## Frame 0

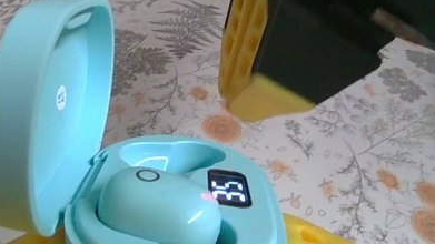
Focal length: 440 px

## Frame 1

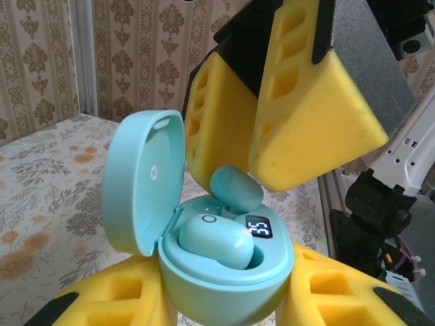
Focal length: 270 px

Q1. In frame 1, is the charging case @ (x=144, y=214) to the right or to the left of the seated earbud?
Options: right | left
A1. left

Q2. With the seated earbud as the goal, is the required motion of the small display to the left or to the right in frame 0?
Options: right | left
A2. left

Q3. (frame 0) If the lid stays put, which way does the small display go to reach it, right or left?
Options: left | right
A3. left

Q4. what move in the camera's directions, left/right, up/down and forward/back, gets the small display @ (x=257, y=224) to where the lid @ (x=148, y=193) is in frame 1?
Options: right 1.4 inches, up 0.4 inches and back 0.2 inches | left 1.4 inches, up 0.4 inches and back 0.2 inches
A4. left 1.4 inches, up 0.4 inches and back 0.2 inches

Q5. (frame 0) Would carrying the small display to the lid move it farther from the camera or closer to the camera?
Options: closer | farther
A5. closer

